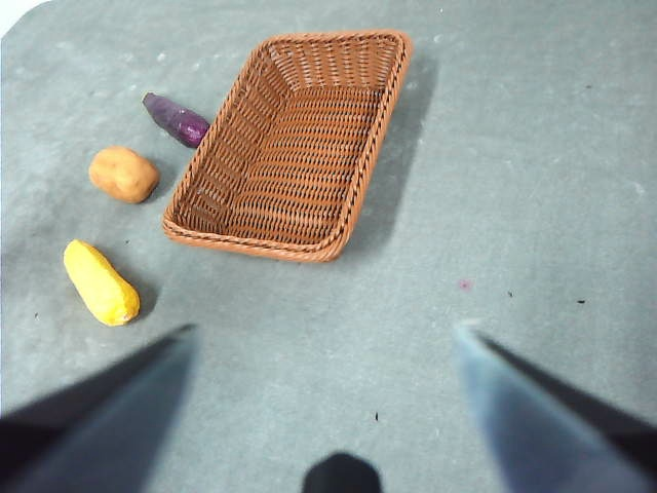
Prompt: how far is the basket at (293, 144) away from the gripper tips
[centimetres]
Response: About 41.7 centimetres.

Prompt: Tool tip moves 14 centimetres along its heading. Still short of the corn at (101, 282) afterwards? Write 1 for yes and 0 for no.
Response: 1

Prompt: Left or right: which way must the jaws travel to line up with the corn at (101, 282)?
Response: Left.

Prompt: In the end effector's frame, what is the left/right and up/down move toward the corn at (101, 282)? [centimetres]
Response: 22.7 centimetres to the left and 12.5 centimetres down.

